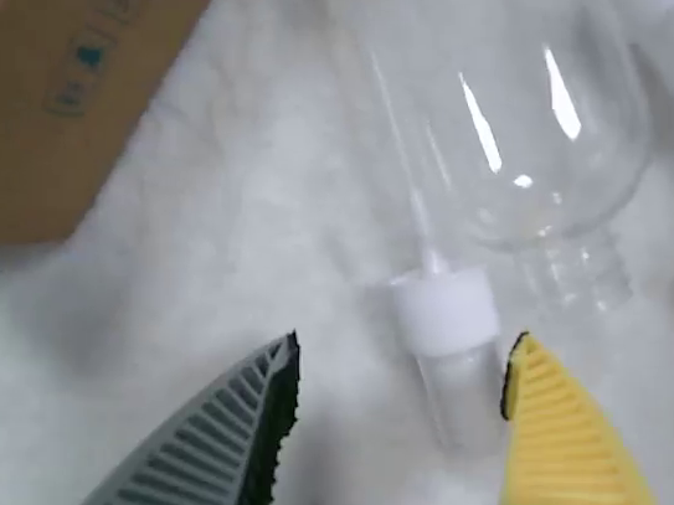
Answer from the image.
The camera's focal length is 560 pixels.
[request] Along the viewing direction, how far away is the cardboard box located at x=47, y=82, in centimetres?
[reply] 11.1
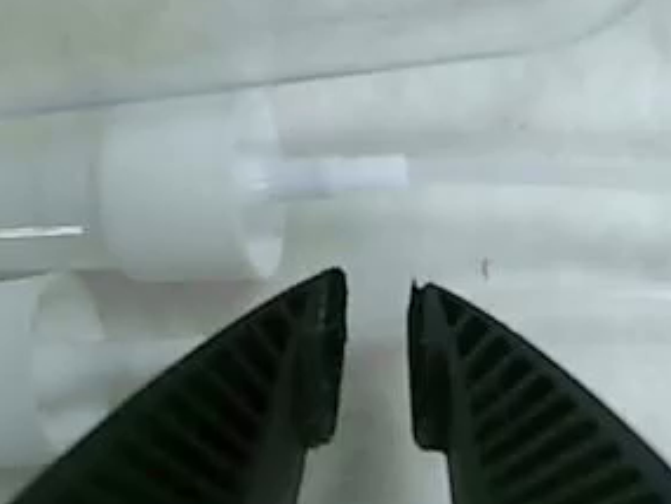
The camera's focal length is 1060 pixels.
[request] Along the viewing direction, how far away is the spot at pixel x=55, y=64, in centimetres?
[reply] 14.6
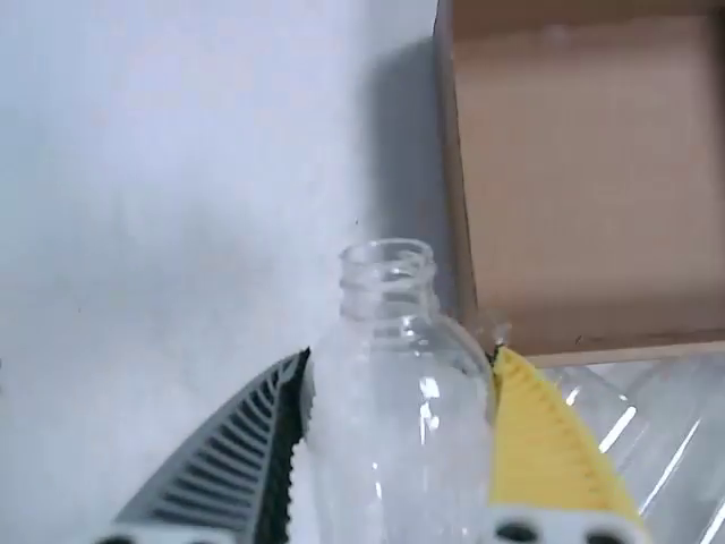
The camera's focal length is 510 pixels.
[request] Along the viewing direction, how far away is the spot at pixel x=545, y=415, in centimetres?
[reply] 9.8
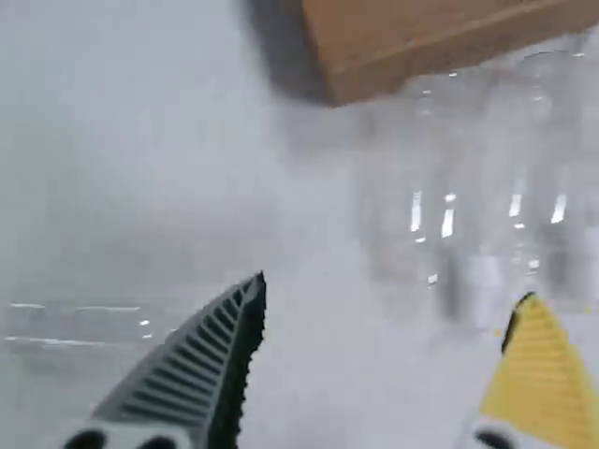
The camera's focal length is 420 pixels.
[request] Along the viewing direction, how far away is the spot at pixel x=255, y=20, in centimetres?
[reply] 25.1
